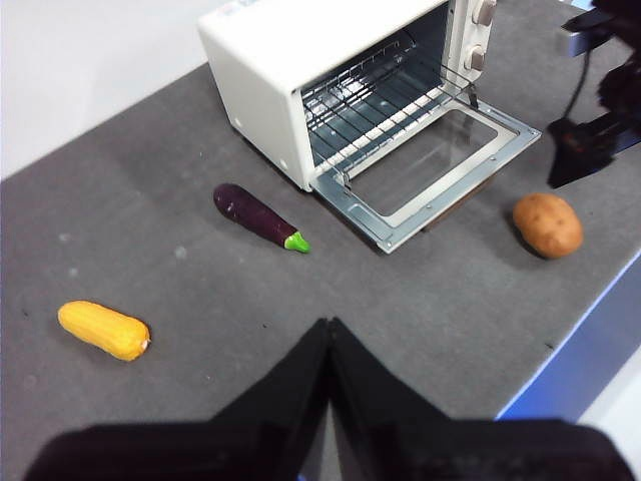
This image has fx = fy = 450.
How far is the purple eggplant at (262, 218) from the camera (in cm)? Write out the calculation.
Real size ≈ 3.8 cm
Edges: (254, 231), (269, 208)
Size in the image = √((269 - 254)² + (231 - 208)²) = 27 px
Distance = focal length · real size / size in the image = 450 · 3.8 / 27 = 63.3 cm
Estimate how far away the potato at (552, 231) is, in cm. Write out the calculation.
Real size ≈ 8.5 cm
Edges: (530, 195), (567, 254)
Size in the image = √((567 - 530)² + (254 - 195)²) = 70 px
Distance = focal length · real size / size in the image = 450 · 8.5 / 70 = 54.6 cm
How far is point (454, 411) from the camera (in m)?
0.480
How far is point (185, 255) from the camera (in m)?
0.630
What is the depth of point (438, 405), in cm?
48.5
